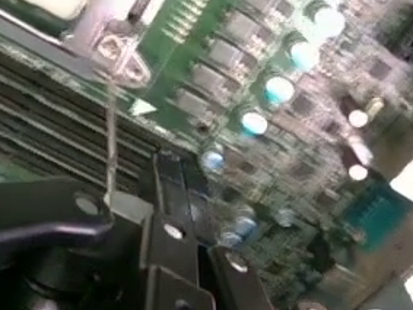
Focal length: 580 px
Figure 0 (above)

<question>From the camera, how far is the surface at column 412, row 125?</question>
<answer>8.7 inches.</answer>
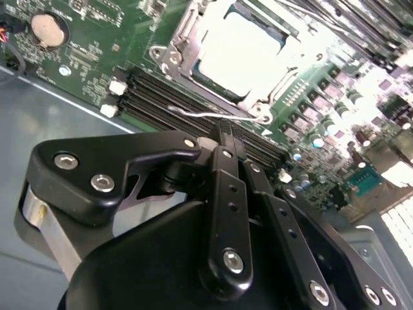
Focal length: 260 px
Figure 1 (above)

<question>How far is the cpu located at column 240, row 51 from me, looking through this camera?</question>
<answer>6.4 inches.</answer>
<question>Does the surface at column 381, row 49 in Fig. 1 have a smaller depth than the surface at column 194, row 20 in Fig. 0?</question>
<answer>Yes.</answer>
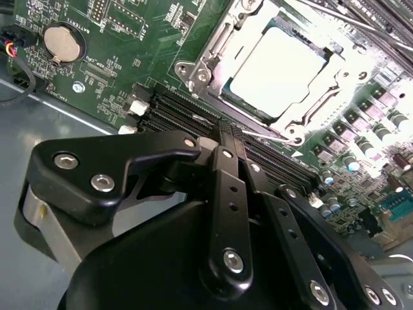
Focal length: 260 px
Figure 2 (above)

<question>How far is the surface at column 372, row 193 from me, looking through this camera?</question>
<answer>8.2 inches.</answer>
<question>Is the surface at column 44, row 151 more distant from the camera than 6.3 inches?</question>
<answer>No.</answer>
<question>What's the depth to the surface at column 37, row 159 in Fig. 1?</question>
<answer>2.7 inches.</answer>
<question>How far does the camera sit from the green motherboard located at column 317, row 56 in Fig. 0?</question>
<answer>8.2 inches.</answer>
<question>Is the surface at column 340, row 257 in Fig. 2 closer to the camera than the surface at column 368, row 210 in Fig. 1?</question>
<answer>Yes.</answer>
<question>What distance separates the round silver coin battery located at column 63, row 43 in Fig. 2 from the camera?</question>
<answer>5.7 inches.</answer>
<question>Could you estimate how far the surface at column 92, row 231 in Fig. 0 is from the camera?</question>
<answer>4.1 inches.</answer>
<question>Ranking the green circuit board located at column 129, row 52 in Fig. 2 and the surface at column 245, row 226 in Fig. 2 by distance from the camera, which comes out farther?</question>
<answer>The green circuit board located at column 129, row 52 in Fig. 2.</answer>
